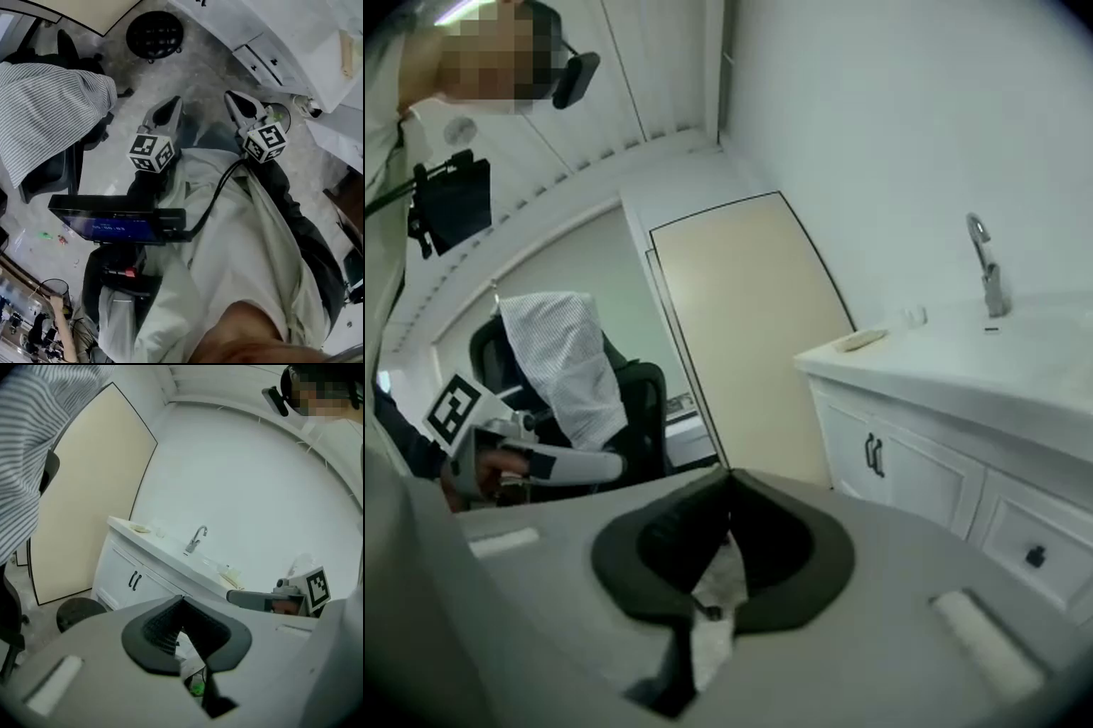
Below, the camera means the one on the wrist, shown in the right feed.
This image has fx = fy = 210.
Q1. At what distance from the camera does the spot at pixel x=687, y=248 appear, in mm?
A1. I'd estimate 1168 mm.

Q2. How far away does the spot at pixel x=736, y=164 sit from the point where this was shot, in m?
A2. I'd estimate 1.495 m.

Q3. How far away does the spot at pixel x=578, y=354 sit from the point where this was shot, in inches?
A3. The depth is 12.6 in.

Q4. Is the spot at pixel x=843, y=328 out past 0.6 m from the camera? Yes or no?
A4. Yes

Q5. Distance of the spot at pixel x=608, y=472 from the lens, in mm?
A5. The camera is 152 mm from the spot at pixel x=608, y=472.

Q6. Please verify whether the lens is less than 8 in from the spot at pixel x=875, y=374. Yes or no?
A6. No

